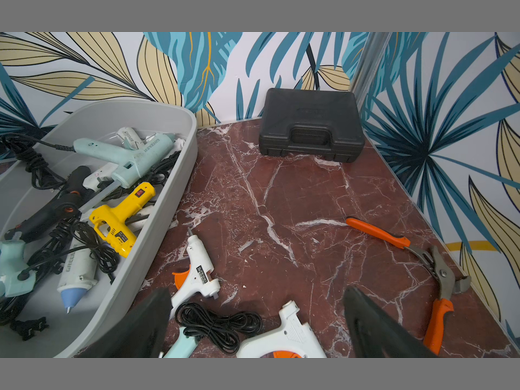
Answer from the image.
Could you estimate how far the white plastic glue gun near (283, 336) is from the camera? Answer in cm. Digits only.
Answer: 26.1
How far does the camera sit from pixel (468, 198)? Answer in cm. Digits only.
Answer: 33.2
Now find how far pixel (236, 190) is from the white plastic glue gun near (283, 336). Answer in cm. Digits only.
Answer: 26.8
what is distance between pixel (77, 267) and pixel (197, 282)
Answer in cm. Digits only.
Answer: 20.0
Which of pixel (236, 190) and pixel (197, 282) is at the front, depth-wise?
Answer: pixel (197, 282)
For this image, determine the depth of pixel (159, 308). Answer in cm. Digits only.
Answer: 8.5
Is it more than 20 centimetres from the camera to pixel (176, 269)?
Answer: yes
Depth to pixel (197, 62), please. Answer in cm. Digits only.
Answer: 43.8
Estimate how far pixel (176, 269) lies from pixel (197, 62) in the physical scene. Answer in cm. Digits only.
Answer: 43.4
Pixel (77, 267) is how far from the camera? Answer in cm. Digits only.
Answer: 30.2
